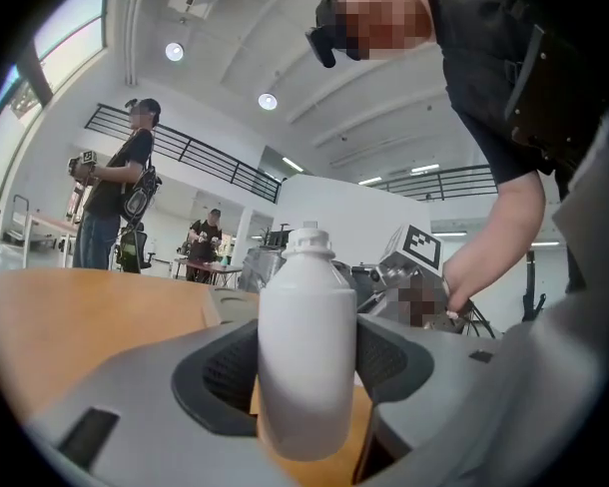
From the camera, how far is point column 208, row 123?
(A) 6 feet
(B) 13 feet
(B)
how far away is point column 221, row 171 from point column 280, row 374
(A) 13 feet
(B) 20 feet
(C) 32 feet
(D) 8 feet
(B)
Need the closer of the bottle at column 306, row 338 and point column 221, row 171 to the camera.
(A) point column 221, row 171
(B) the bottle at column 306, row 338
(B)
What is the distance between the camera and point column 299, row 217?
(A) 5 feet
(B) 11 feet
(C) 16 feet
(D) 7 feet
(C)
